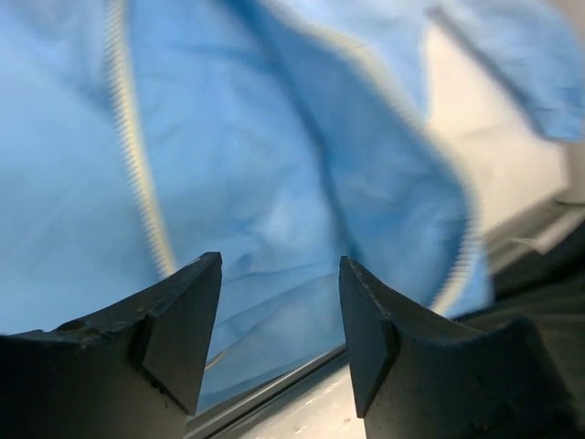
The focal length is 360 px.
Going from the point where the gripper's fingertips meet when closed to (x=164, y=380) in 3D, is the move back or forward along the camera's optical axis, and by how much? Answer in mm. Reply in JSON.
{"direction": "back", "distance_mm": 63}

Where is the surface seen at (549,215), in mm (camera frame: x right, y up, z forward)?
(407, 12, 562)

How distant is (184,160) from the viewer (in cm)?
22.6

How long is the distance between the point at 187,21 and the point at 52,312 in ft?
0.626

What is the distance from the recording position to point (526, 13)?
1.398ft

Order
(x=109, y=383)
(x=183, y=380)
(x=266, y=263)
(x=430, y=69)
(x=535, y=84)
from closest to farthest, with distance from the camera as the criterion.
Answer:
(x=109, y=383), (x=183, y=380), (x=266, y=263), (x=430, y=69), (x=535, y=84)

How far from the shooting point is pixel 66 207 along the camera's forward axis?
0.201 m

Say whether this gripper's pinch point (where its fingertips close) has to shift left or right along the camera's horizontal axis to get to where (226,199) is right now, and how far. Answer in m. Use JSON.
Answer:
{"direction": "left", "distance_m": 0.038}

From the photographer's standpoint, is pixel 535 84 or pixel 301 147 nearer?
pixel 301 147

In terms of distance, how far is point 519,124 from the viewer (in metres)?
0.496

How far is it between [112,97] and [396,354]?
8.43 inches

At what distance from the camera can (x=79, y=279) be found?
0.202 meters

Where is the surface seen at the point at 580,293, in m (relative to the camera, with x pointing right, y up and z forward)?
(0.155, -0.038, 0.190)

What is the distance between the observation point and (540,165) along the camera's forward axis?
52.8 cm

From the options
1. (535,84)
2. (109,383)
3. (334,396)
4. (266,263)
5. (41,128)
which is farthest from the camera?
(535,84)

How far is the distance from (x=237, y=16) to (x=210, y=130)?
8.8 cm

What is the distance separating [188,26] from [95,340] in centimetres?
22.3

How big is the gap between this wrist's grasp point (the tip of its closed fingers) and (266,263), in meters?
0.103

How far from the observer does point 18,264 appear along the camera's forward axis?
188 millimetres

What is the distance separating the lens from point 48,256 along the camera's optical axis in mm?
195

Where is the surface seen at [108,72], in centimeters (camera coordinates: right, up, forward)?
(-10.7, 8.7, 20.7)

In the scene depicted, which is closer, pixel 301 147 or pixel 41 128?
pixel 41 128

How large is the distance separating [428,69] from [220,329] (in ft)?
1.114

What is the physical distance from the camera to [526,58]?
450 mm

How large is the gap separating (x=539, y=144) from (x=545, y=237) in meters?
0.138

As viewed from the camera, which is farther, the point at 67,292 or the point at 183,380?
the point at 67,292

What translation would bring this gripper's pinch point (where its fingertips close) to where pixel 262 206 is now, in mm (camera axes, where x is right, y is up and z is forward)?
(-15, 28, 100)
